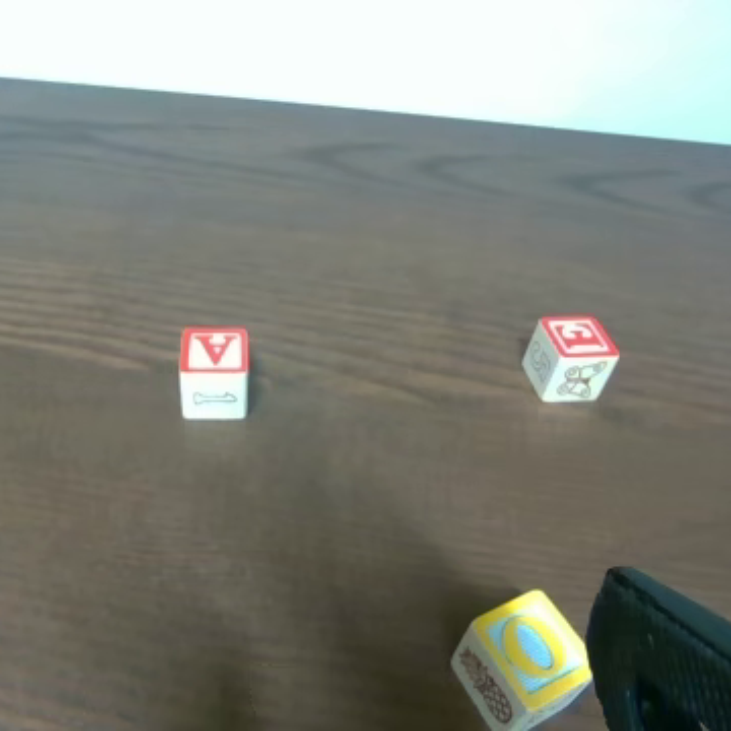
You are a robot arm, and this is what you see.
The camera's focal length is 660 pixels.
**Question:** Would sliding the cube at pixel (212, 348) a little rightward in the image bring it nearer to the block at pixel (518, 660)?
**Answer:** Yes.

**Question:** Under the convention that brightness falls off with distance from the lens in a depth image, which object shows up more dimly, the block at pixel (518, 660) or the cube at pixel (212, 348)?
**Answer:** The cube.

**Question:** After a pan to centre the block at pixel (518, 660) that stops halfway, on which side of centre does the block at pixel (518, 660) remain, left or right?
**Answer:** Right.

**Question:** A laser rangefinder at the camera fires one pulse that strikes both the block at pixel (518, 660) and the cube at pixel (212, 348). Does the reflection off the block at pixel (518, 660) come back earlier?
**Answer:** Yes.

